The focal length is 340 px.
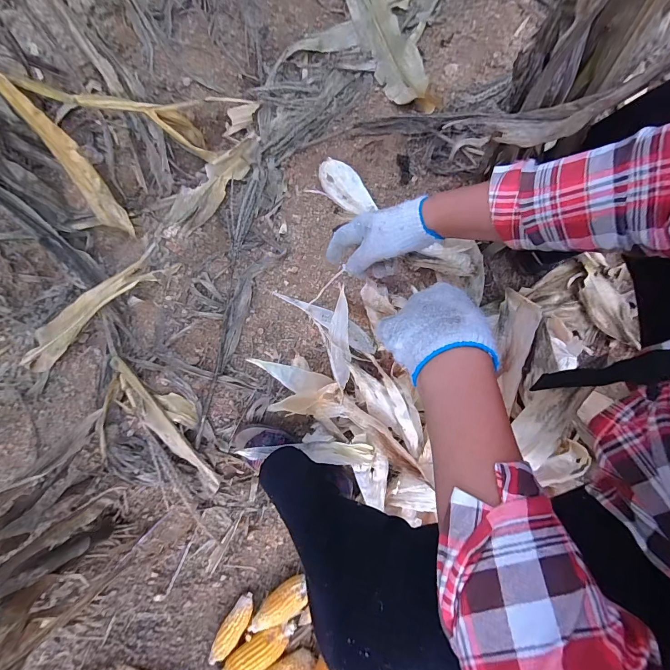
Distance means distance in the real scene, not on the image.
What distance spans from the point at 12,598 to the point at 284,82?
3.571 feet

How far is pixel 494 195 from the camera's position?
0.332 meters

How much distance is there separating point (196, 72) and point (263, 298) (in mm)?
566

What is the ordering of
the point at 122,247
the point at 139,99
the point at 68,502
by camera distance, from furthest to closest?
1. the point at 122,247
2. the point at 139,99
3. the point at 68,502

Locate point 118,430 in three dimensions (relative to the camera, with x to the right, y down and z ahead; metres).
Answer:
(-0.396, 0.174, 0.629)

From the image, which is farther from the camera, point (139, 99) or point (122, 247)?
point (122, 247)

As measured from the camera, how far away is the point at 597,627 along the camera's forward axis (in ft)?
0.567

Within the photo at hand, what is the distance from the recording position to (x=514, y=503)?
20.1 centimetres

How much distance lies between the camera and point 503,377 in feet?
1.970

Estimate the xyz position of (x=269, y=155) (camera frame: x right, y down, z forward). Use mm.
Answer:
(-156, -431, 825)

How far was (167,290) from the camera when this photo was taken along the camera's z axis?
0.763 meters

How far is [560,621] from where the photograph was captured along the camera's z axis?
0.561 ft

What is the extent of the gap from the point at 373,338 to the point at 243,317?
265mm

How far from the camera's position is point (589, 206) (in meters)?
0.292

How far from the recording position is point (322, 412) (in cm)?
64.4

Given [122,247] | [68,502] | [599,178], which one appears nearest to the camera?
[599,178]

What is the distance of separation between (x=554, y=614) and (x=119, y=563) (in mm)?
690

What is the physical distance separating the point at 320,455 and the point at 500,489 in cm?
46.7

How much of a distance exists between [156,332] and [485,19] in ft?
3.478

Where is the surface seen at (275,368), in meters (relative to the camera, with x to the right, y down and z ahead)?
(-0.097, 0.056, 0.565)

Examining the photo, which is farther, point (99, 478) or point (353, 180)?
point (353, 180)

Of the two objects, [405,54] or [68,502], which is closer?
[68,502]

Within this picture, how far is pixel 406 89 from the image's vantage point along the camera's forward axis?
2.556 feet
